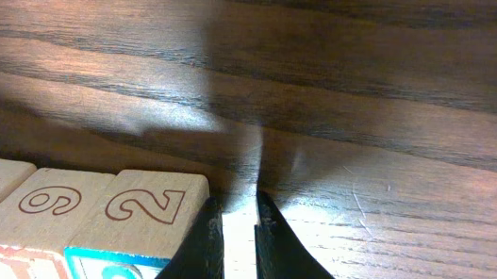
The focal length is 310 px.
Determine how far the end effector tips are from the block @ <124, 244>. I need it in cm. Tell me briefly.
3.3 centimeters from the fingertips.
